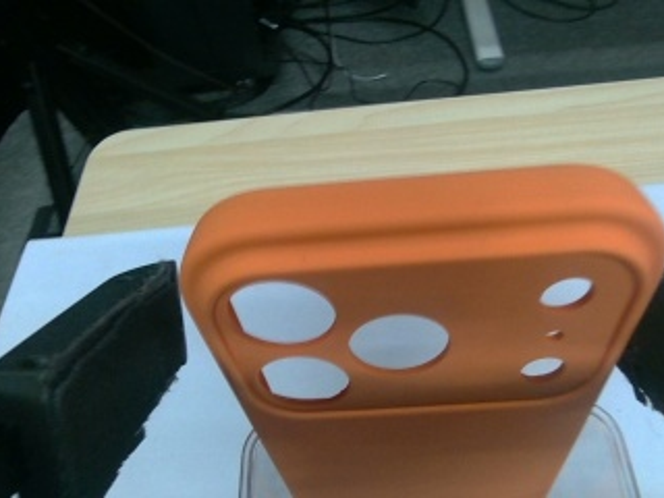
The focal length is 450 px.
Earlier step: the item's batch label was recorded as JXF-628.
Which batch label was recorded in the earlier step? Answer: The recorded batch label was JXF-628.
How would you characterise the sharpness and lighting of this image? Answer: The image is somewhat soft and grainy, with a dim background and a more brightly lit tabletop.
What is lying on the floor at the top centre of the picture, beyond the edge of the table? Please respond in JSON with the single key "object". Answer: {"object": "black cables"}
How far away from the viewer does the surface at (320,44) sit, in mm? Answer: 1384
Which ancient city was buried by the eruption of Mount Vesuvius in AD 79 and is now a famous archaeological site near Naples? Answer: Pompeii
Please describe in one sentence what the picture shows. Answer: An orange phone case with several camera cutouts stands between two dark gripper fingers above a white surface, with a light wooden tabletop behind it and cables on the floor beyond.
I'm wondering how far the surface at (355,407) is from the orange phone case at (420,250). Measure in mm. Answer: 39
